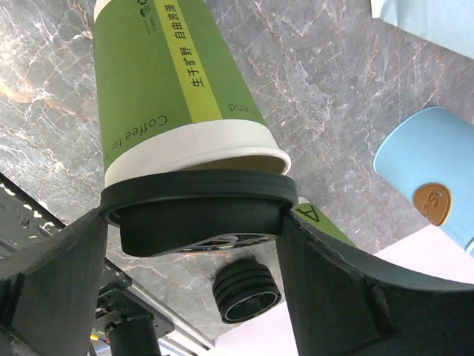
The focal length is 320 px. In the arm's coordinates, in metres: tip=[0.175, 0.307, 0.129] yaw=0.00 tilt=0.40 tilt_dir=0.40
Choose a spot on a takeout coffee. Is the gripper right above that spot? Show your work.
Takeout coffee: at (172, 96)
Where the gripper would land: (133, 97)
Gap right in the picture: about -0.004 m
Gap up in the picture: about 0.057 m
Picture right, in the arm's axes = (cos(yaw), sin(yaw)) = (cos(0.00), sin(0.00)) = (1.000, 0.000)
Picture up, in the arm's axes = (-sin(yaw), cos(yaw)) = (0.000, 1.000)
Move = gap right * picture right + gap up * picture up = -0.004 * (1.000, 0.000) + 0.057 * (0.000, 1.000) = (-0.004, 0.057) m
New position = tip + move = (0.175, 0.307) + (-0.004, 0.057) = (0.171, 0.364) m
Length of the move = sqrt((-0.004)^2 + 0.057^2) = 0.057 m
Lined up (within 0.02 m)? 0.057 >= 0.02, so no
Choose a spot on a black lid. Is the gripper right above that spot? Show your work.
Black lid: at (198, 211)
Where the gripper would land: (133, 97)
Gap right in the picture: about -0.007 m (measured parallel to the ground, though from here the point appears right of the landing spot)
Gap up in the picture: about 0.032 m (measured parallel to the ground, though from here the point appears below the landing spot)
Picture right, in the arm's axes = (cos(yaw), sin(yaw)) = (cos(0.00), sin(0.00)) = (1.000, 0.000)
Picture up, in the arm's axes = (-sin(yaw), cos(yaw)) = (0.000, 1.000)
Move = gap right * picture right + gap up * picture up = -0.007 * (1.000, 0.000) + 0.032 * (0.000, 1.000) = (-0.007, 0.032) m
New position = tip + move = (0.175, 0.307) + (-0.007, 0.032) = (0.168, 0.339) m
Length of the move = sqrt((-0.007)^2 + 0.032^2) = 0.033 m
Lined up (within 0.02 m)? 0.033 >= 0.02, so no
